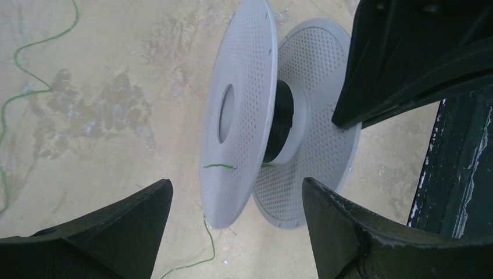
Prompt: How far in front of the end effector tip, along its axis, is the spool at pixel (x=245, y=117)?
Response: About 4.6 centimetres.

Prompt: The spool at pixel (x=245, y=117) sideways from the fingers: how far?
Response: Right 0.4 centimetres.

